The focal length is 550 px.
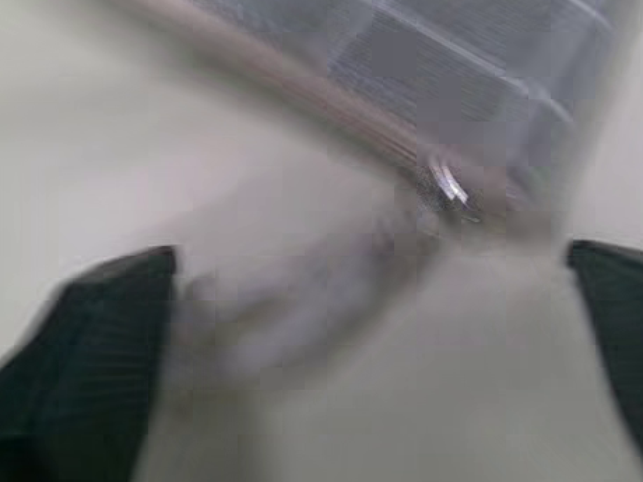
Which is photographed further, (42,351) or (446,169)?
(446,169)

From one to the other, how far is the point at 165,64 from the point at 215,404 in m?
0.076

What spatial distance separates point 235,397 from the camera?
0.312 ft

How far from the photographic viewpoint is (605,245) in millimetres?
91

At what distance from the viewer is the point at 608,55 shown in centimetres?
13.5

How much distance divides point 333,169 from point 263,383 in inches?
1.80

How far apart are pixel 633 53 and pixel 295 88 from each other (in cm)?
8.7

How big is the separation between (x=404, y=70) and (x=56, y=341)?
0.086 m

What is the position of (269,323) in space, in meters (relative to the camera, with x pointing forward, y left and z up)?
(0.100, 0.009, -0.015)

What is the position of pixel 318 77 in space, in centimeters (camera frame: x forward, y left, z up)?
(11.4, 0.1, 3.4)

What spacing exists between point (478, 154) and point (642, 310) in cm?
4.3

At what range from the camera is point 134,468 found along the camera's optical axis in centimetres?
7.6

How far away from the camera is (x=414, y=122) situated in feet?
0.364

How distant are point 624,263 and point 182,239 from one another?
3.03 inches

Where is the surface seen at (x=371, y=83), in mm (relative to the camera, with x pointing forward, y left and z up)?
(114, -10, 33)

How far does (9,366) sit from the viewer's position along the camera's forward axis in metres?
0.063

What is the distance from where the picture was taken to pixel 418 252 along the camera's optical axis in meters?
0.106

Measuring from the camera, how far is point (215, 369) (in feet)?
0.316

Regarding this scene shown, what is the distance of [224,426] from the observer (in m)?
0.093

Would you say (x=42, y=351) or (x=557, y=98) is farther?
(x=557, y=98)

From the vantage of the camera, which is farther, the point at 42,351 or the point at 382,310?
the point at 382,310
